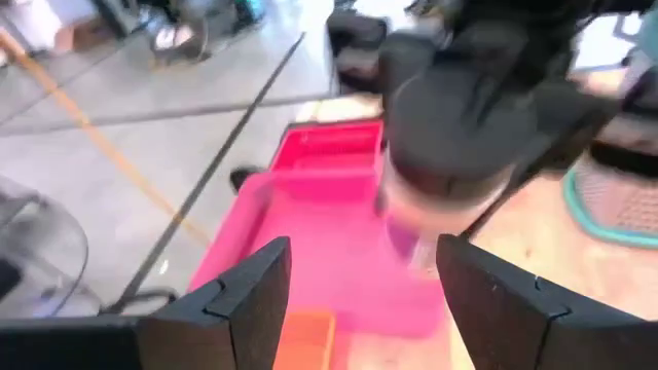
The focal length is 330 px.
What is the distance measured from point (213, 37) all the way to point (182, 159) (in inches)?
94.11

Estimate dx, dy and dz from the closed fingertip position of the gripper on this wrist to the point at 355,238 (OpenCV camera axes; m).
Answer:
(0.019, 0.044, 0.310)

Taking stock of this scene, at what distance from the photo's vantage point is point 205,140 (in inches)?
95.71

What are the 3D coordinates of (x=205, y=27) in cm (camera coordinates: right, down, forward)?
(-152.2, -193.8, 397.1)

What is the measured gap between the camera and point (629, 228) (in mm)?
331

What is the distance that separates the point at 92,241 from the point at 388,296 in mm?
2120

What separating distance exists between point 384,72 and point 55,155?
142.17 inches

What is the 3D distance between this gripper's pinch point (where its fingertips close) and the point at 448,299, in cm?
3.0

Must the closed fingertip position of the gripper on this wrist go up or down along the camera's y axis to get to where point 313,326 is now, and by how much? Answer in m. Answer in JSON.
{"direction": "down", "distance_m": 0.106}

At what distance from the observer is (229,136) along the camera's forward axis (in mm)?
2383

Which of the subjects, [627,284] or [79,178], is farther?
[79,178]

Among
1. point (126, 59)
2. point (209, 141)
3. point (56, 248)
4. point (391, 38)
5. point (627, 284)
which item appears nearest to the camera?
point (391, 38)

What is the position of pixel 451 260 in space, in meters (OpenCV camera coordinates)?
(0.034, 0.021, 0.095)

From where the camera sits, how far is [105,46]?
508.6 cm

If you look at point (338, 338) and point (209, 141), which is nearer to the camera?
point (338, 338)

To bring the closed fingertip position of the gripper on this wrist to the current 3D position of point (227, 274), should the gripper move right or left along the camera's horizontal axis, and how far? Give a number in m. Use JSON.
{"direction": "left", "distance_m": 0.034}

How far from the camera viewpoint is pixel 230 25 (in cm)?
410.6

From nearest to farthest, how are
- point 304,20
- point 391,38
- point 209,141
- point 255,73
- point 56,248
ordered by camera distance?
point 391,38
point 56,248
point 209,141
point 255,73
point 304,20

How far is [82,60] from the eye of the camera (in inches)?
192.64

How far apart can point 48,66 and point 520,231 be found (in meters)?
6.696

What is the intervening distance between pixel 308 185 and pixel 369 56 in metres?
0.291

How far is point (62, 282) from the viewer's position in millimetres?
1707

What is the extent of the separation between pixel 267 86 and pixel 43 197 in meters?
1.862

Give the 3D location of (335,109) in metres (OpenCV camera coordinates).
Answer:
(0.007, -0.148, 0.626)

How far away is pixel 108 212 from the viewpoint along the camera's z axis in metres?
2.064

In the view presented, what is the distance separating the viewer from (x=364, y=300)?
357 mm
